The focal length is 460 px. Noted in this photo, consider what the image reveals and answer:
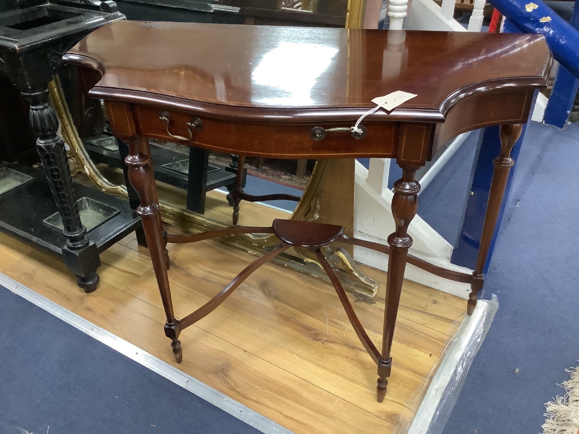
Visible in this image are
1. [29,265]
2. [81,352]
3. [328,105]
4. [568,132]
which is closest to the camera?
[328,105]

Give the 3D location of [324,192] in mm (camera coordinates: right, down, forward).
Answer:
(112, -79, 1496)

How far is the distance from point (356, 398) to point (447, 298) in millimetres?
498

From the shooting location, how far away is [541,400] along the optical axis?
1173 millimetres

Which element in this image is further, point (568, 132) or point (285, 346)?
point (568, 132)

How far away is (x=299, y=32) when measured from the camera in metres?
1.15

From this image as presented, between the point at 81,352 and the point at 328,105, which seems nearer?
the point at 328,105

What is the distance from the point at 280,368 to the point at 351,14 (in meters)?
1.00

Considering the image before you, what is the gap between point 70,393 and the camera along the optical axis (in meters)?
1.21

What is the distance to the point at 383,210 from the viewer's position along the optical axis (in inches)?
60.4

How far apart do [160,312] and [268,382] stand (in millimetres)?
431

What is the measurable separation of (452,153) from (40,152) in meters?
1.65

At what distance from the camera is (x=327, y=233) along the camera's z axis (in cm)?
125

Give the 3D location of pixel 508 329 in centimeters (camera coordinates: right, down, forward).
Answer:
(65, 33, 137)

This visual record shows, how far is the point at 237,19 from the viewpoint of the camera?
156cm

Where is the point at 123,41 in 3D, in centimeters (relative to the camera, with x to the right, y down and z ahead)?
(-39, -42, 110)

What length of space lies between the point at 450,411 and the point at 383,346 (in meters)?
0.27

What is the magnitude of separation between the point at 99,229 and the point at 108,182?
0.40 metres

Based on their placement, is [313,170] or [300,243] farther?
[313,170]

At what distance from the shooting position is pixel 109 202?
5.63 feet

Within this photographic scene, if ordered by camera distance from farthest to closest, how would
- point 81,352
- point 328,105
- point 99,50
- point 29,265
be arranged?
point 29,265, point 81,352, point 99,50, point 328,105

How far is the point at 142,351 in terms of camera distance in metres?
1.31

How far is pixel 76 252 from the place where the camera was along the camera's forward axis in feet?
4.69
